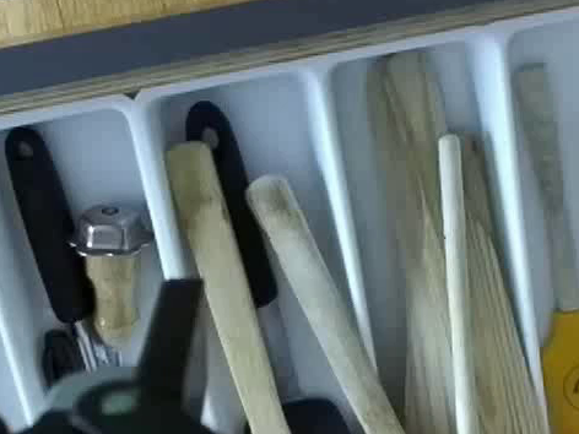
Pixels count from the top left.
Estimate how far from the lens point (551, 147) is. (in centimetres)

50.5 centimetres

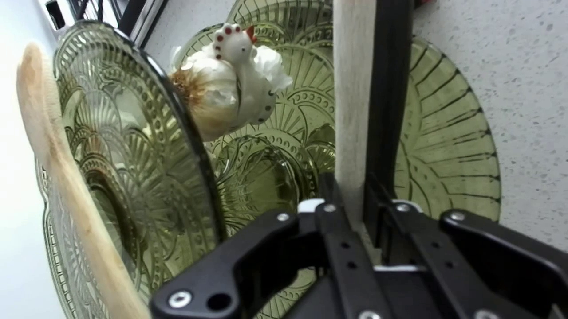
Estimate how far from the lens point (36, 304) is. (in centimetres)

56.2 centimetres

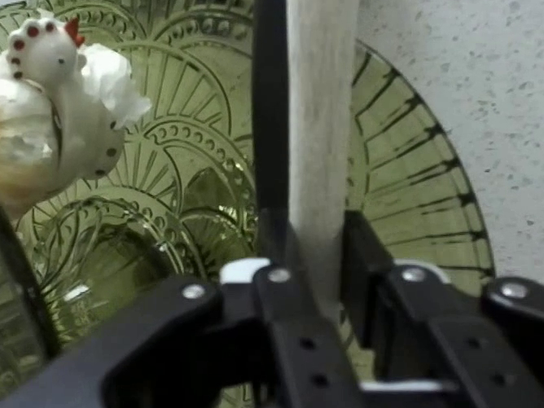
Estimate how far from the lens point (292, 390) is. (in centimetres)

8.8 centimetres

